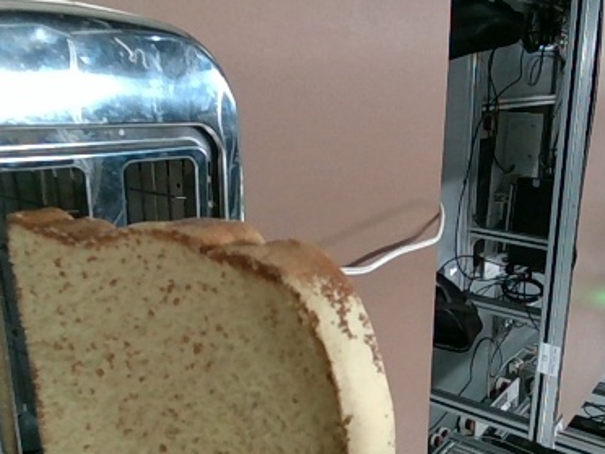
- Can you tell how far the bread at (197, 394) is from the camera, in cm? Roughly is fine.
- Approximately 18 cm
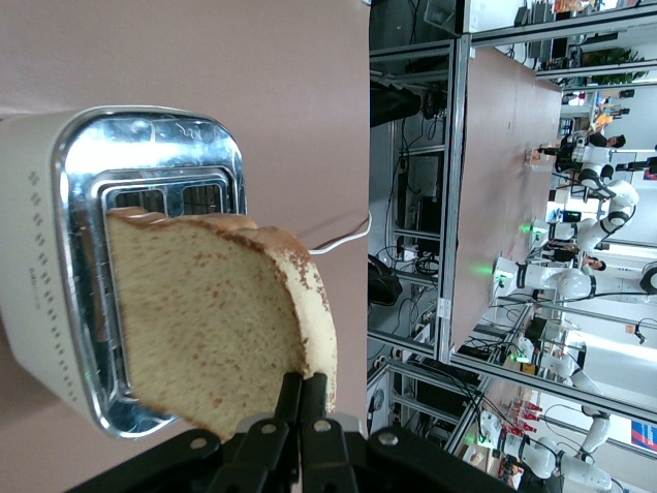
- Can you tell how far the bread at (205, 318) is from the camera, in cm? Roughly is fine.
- Approximately 18 cm
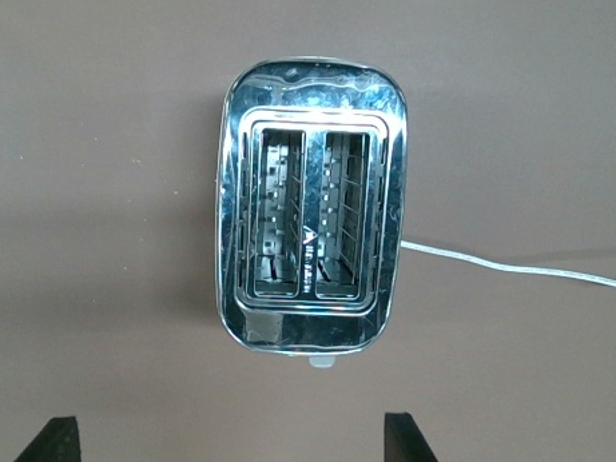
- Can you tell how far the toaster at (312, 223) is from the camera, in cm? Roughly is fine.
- Approximately 43 cm
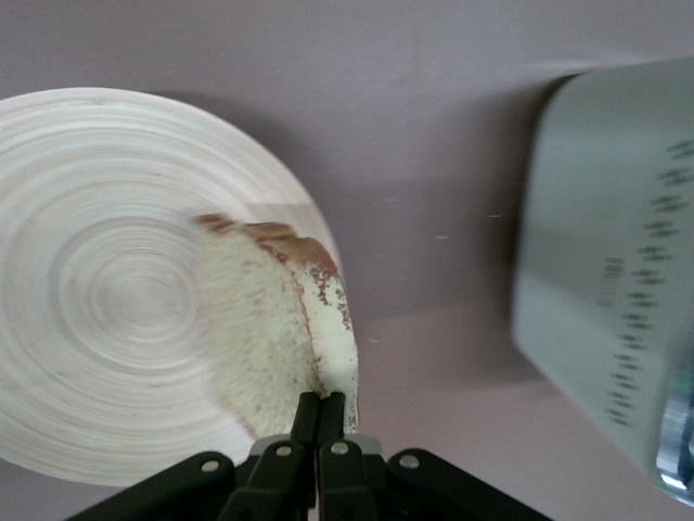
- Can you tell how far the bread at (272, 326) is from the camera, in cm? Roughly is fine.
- Approximately 16 cm
